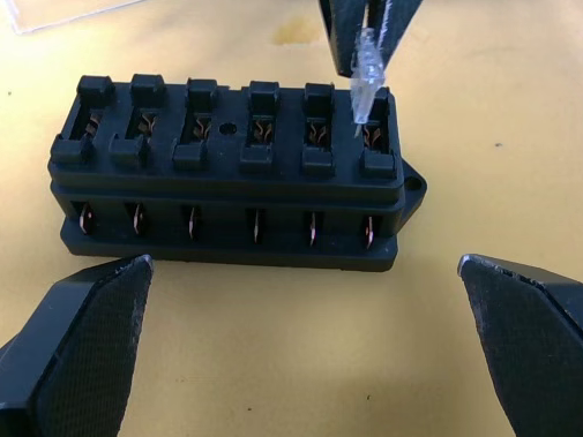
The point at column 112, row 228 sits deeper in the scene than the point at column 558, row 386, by 0.051 m.
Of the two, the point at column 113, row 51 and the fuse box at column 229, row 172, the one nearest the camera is the fuse box at column 229, row 172.
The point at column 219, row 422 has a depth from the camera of 0.104 m.
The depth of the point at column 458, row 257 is 0.129 m.
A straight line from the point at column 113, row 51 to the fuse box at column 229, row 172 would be 0.098 m long.
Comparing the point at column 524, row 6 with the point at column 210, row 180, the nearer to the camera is the point at column 210, row 180.
